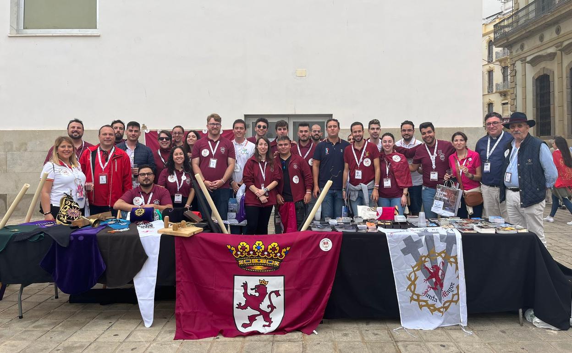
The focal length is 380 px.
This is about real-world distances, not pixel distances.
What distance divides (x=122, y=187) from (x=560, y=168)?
8571 mm

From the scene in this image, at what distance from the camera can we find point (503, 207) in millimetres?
4727

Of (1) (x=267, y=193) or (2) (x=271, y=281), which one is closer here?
(2) (x=271, y=281)

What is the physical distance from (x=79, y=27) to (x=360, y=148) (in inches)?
294

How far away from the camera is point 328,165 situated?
17.0 feet

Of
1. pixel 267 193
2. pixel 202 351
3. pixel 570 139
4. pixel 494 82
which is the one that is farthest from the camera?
pixel 494 82

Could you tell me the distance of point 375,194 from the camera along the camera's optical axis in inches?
201

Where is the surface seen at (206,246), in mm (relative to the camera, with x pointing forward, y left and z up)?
(3301, 691, -611)

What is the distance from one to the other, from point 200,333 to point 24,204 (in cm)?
758

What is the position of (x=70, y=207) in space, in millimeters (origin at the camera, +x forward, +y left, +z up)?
(3734, 2131, -306)

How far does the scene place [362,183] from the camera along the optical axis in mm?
5125

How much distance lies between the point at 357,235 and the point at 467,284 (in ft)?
3.50

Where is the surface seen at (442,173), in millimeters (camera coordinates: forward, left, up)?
(5125, -2129, 47)

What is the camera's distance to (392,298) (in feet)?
10.9

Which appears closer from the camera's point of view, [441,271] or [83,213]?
[441,271]

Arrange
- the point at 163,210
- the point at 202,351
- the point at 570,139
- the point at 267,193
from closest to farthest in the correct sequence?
the point at 202,351 → the point at 163,210 → the point at 267,193 → the point at 570,139

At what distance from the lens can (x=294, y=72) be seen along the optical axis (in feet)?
28.0

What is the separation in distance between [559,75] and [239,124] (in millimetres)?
21583

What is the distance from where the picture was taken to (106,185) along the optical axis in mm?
4648

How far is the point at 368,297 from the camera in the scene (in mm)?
3334

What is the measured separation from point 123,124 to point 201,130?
2695 millimetres

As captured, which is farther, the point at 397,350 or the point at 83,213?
the point at 83,213

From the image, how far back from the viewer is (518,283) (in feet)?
10.9
